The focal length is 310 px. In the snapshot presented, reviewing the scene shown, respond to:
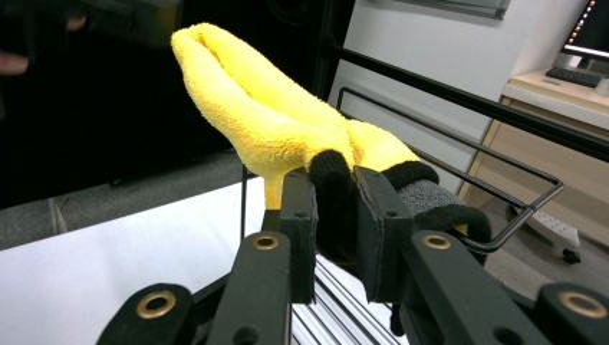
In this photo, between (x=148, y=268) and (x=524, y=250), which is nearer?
(x=148, y=268)

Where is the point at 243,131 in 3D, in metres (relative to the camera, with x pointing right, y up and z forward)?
(-0.022, 0.015, 0.115)

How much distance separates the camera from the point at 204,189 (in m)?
1.596

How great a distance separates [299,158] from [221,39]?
92 millimetres

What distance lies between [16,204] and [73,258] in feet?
3.783

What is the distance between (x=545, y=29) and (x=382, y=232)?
1423 mm

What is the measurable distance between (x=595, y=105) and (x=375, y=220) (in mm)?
1270

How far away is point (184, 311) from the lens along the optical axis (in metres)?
0.052

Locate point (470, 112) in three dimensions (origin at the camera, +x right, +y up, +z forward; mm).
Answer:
(672, 239, 1254)

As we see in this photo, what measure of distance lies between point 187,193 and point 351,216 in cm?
157.2

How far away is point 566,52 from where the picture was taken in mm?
1292

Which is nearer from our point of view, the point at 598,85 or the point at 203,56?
the point at 203,56

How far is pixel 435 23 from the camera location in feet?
4.155

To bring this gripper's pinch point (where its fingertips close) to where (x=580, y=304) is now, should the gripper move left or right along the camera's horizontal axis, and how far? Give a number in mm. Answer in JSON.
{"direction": "right", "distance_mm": 37}

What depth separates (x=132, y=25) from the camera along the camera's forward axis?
167 millimetres

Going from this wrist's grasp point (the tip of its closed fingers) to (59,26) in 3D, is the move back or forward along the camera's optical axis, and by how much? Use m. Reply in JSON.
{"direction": "forward", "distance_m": 0.072}

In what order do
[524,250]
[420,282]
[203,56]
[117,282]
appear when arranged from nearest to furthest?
[420,282], [203,56], [117,282], [524,250]

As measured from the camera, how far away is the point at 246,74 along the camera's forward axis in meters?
0.150

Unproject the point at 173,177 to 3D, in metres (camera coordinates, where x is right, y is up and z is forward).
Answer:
(-0.686, -0.028, 1.634)

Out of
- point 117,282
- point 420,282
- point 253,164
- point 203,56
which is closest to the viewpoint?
point 420,282

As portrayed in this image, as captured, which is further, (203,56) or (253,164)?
(203,56)

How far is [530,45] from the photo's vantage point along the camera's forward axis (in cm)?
108.9

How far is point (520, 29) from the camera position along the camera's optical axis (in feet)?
3.439

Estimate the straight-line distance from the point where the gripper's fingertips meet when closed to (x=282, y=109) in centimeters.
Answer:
4.3

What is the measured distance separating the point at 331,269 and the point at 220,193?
0.244 metres

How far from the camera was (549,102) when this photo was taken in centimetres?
102.8

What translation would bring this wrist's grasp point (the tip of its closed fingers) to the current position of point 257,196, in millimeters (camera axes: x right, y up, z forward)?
(-93, -37, 460)
